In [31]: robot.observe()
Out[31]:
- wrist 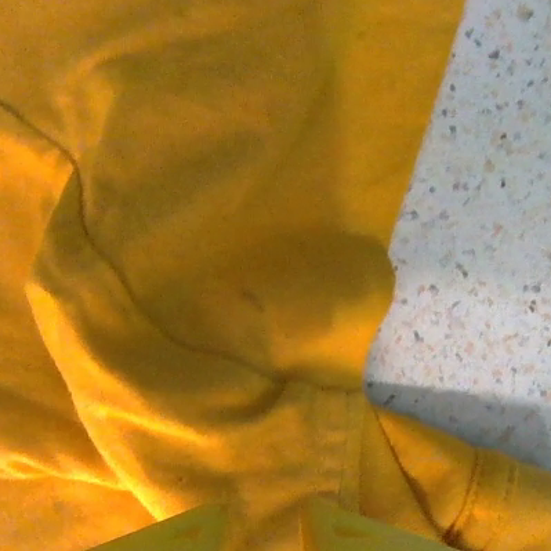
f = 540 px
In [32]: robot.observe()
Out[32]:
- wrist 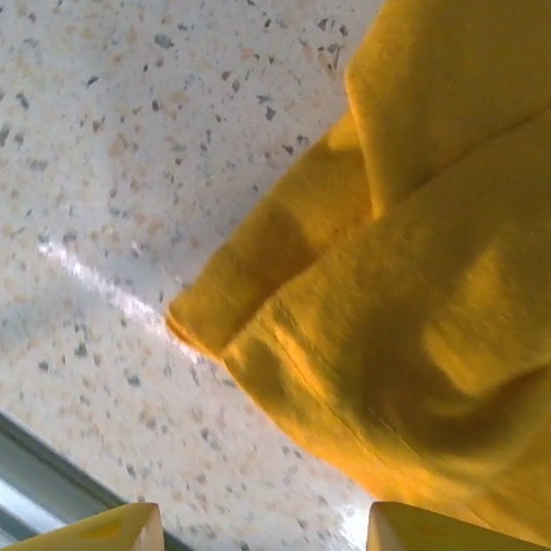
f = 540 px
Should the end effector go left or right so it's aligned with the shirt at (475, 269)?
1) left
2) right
2)
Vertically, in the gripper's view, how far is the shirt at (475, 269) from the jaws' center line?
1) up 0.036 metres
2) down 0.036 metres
1)
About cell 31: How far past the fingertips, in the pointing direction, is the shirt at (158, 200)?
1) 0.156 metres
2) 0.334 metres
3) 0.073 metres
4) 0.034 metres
3)
